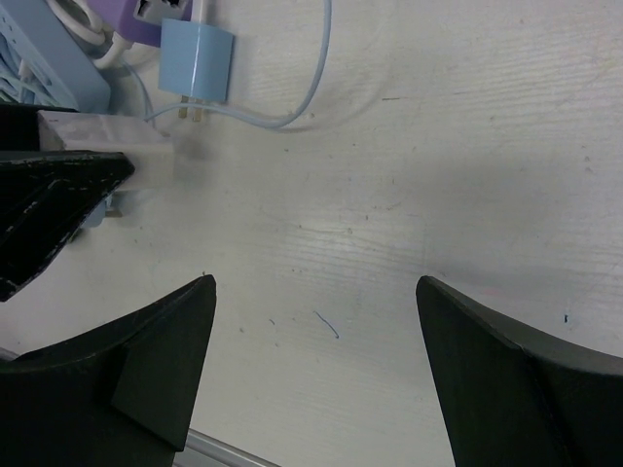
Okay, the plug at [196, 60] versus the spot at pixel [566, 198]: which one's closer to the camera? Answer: the spot at pixel [566, 198]
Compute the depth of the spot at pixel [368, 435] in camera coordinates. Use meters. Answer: 0.258 meters
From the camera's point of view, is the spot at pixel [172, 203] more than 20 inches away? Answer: no
